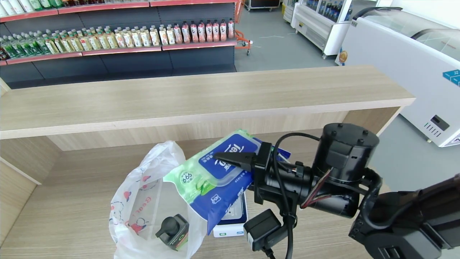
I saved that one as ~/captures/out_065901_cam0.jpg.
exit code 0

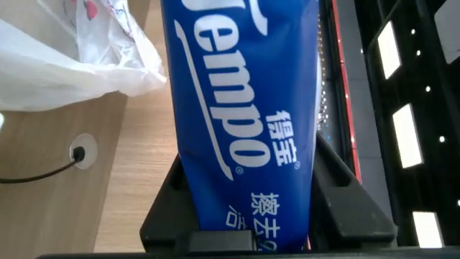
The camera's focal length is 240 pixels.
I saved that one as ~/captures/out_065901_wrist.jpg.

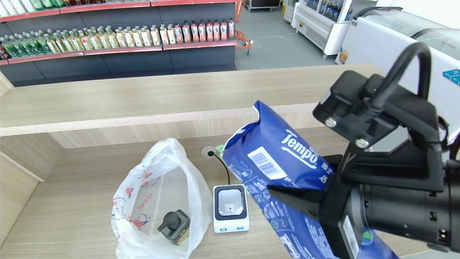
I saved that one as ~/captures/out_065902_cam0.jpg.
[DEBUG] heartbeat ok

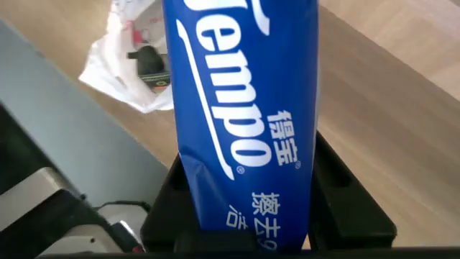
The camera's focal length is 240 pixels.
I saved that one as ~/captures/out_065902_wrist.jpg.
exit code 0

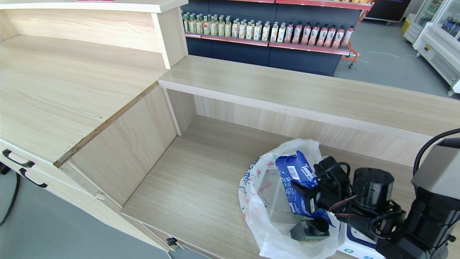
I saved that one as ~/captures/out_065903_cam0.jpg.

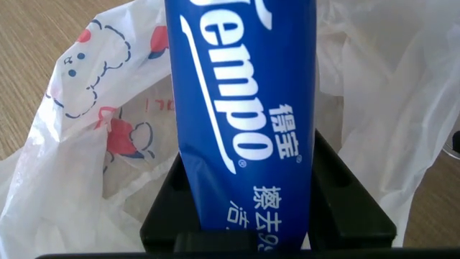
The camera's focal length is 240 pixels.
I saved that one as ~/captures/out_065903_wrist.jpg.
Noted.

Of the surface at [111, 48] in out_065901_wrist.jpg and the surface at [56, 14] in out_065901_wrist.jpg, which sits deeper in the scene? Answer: the surface at [111, 48] in out_065901_wrist.jpg
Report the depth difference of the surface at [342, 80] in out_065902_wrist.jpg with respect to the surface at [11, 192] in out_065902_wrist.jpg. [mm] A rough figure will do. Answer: approx. 104 mm
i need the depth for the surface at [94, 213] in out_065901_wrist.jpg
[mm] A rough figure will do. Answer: approx. 382 mm
